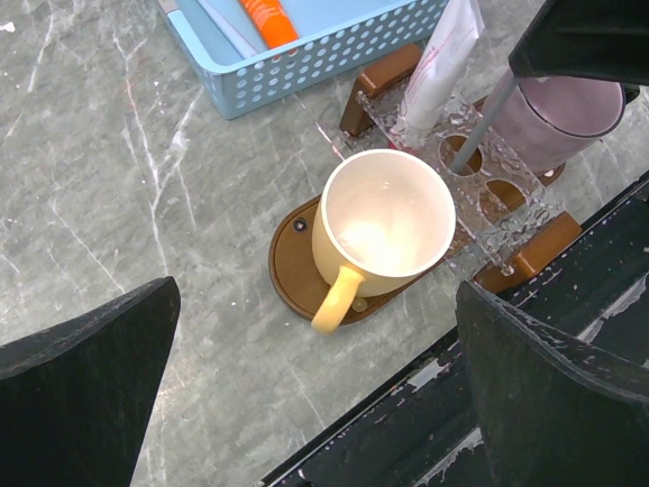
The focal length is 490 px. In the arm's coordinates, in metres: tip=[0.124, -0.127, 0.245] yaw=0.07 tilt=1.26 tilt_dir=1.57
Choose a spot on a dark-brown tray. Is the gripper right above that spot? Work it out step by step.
Dark-brown tray: pixel (291, 263)
Where the gripper would land: (264, 365)
Error right in the image: about 0.014 m
Error up in the image: about 0.073 m
Image right, in the arm's axes = (cos(yaw), sin(yaw)) = (cos(0.07), sin(0.07)) = (0.998, 0.070)
Image up, in the arm's axes = (-sin(yaw), cos(yaw)) = (-0.070, 0.998)
Move = error right * image right + error up * image up = 0.014 * (0.998, 0.070) + 0.073 * (-0.070, 0.998) = (0.009, 0.074) m
Goal = tip + move = (0.124, -0.127) + (0.009, 0.074) = (0.133, -0.053) m
Distance to move = sqrt(0.009^2 + 0.074^2) = 0.075 m
Lined up (within 0.02 m)? 0.075 >= 0.02, so no
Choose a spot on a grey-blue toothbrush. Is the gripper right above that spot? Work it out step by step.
Grey-blue toothbrush: pixel (480, 129)
Where the gripper would land: (264, 365)
Error right in the image: about 0.130 m
Error up in the image: about 0.150 m
Image right, in the arm's axes = (cos(yaw), sin(yaw)) = (cos(0.07), sin(0.07)) = (0.998, 0.070)
Image up, in the arm's axes = (-sin(yaw), cos(yaw)) = (-0.070, 0.998)
Move = error right * image right + error up * image up = 0.130 * (0.998, 0.070) + 0.150 * (-0.070, 0.998) = (0.119, 0.159) m
Goal = tip + move = (0.124, -0.127) + (0.119, 0.159) = (0.243, 0.032) m
Distance to move = sqrt(0.119^2 + 0.159^2) = 0.199 m
Lined up (within 0.02 m)? 0.199 >= 0.02, so no
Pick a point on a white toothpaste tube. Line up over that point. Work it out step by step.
White toothpaste tube: pixel (446, 56)
Where the gripper would land: (264, 365)
Error right in the image: about 0.090 m
Error up in the image: about 0.174 m
Image right, in the arm's axes = (cos(yaw), sin(yaw)) = (cos(0.07), sin(0.07)) = (0.998, 0.070)
Image up, in the arm's axes = (-sin(yaw), cos(yaw)) = (-0.070, 0.998)
Move = error right * image right + error up * image up = 0.090 * (0.998, 0.070) + 0.174 * (-0.070, 0.998) = (0.078, 0.180) m
Goal = tip + move = (0.124, -0.127) + (0.078, 0.180) = (0.202, 0.053) m
Distance to move = sqrt(0.078^2 + 0.180^2) = 0.196 m
Lined up to begin with (within 0.02 m)? 0.196 >= 0.02, so no
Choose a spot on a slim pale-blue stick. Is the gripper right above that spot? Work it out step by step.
Slim pale-blue stick: pixel (208, 9)
Where the gripper would land: (264, 365)
Error right in the image: about -0.075 m
Error up in the image: about 0.323 m
Image right, in the arm's axes = (cos(yaw), sin(yaw)) = (cos(0.07), sin(0.07)) = (0.998, 0.070)
Image up, in the arm's axes = (-sin(yaw), cos(yaw)) = (-0.070, 0.998)
Move = error right * image right + error up * image up = -0.075 * (0.998, 0.070) + 0.323 * (-0.070, 0.998) = (-0.097, 0.317) m
Goal = tip + move = (0.124, -0.127) + (-0.097, 0.317) = (0.027, 0.190) m
Distance to move = sqrt((-0.097)^2 + 0.317^2) = 0.332 m
Lined up (within 0.02 m)? 0.332 >= 0.02, so no
